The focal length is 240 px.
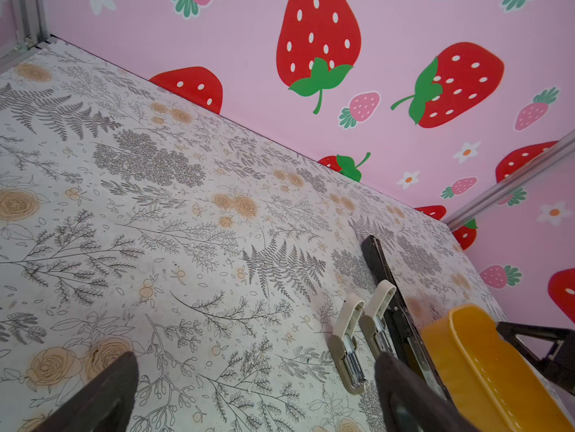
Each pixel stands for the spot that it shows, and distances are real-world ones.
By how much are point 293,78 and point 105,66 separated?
37.0 cm

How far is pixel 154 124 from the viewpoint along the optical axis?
1.307ft

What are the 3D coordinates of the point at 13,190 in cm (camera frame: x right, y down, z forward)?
(-28.9, -2.6, 22.1)

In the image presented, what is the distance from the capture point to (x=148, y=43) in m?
0.454

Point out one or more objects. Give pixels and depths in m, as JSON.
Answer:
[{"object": "small staplers", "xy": [346, 337], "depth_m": 0.320}]

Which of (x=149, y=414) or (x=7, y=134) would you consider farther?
(x=7, y=134)

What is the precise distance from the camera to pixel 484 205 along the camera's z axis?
85.2cm

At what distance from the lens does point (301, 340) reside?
308 millimetres

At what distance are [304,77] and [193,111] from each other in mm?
251

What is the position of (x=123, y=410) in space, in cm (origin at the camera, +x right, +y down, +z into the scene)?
(-5.6, 6.2, 7.4)

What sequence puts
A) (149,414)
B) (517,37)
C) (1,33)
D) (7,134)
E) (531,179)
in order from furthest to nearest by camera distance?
(531,179), (517,37), (1,33), (7,134), (149,414)

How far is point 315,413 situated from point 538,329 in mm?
338

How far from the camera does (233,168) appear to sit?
17.46 inches

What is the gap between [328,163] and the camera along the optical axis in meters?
0.704

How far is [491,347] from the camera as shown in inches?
18.36

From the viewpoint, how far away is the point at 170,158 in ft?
1.220

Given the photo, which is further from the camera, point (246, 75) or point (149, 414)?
point (246, 75)

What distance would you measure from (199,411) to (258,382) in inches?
2.54
